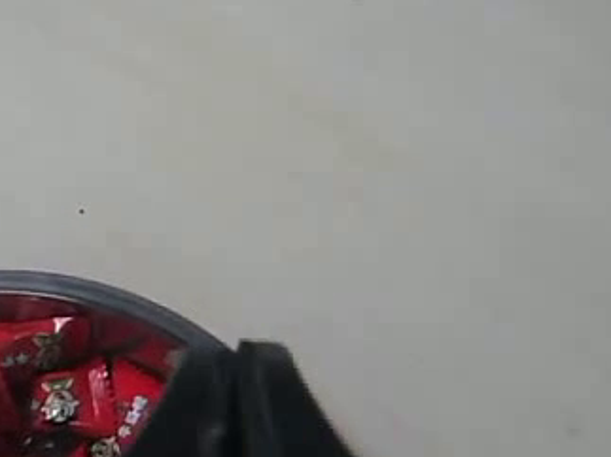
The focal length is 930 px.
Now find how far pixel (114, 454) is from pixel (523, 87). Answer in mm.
232 mm
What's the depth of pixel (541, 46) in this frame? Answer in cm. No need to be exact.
42 cm
